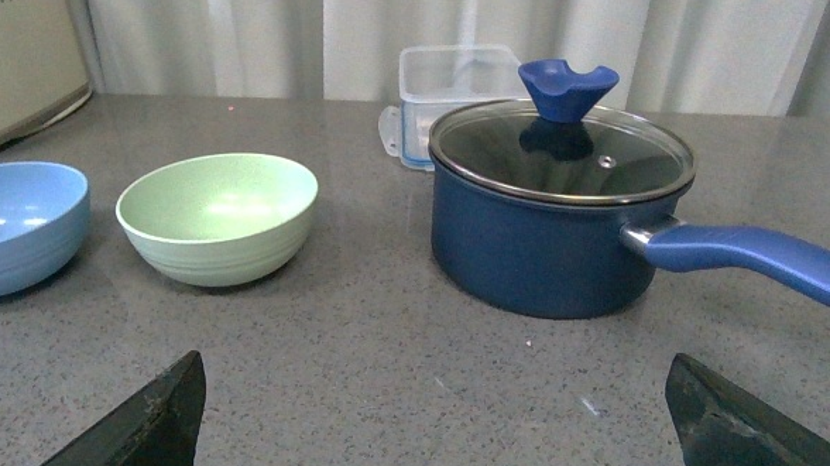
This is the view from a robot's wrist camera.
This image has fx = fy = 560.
(1) In this gripper-camera shot, is the blue bowl at [6, 223] positioned more than 20cm from the fingertips, measured point to point?
Solution: yes
(2) The gripper should back off from the green bowl at [219, 219]; which way should it move sideways?
Solution: right
